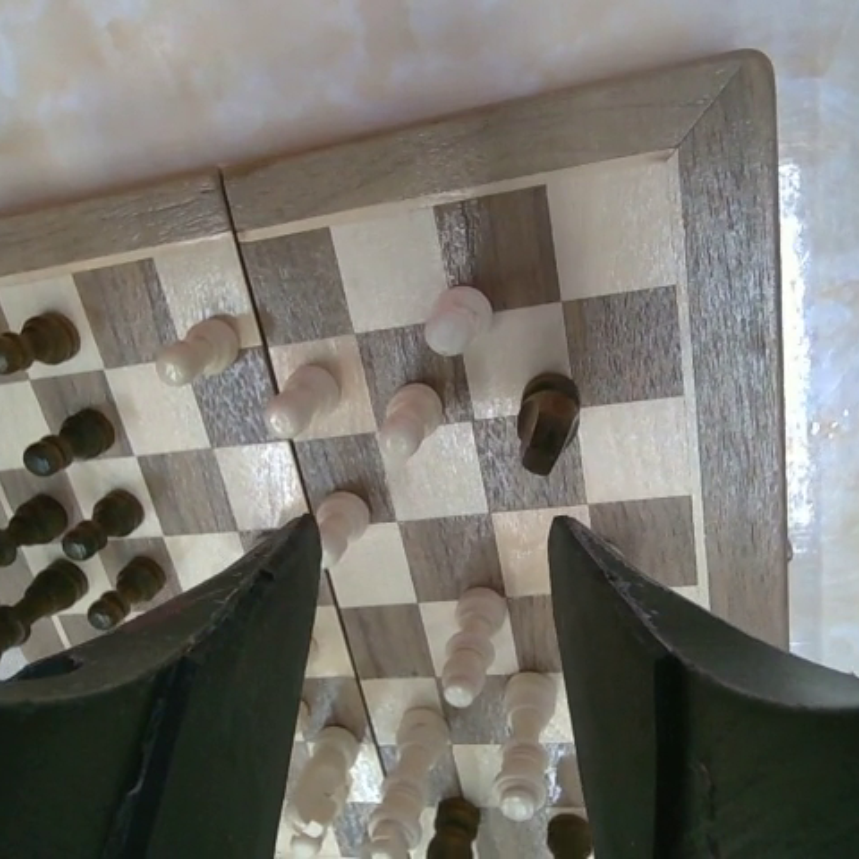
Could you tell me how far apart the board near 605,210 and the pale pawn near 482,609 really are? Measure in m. Straight line: 0.12 m.
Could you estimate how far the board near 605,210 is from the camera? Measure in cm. The depth is 18 cm.
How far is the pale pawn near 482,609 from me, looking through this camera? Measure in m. Its depth is about 0.22 m.
